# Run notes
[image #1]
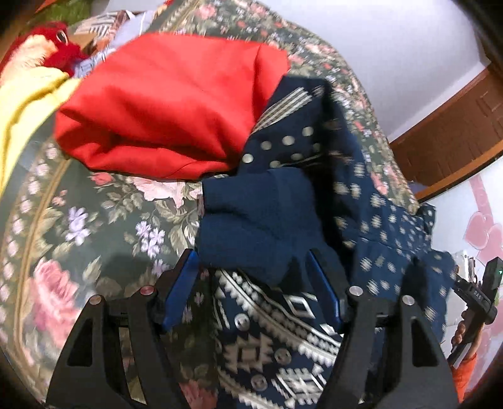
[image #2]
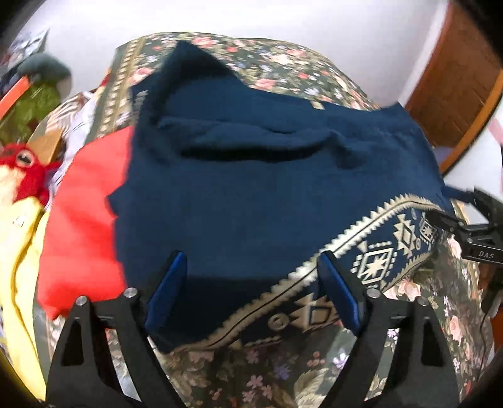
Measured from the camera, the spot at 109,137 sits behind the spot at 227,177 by 47 mm.
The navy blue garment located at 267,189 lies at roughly 130 mm from the camera.
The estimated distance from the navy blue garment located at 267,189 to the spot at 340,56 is 1596 mm.
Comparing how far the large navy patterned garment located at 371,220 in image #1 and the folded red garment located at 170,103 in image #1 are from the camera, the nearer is the folded red garment.
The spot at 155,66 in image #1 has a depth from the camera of 131 mm.
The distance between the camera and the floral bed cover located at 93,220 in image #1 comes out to 107 mm.
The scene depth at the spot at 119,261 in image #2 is 104 mm.
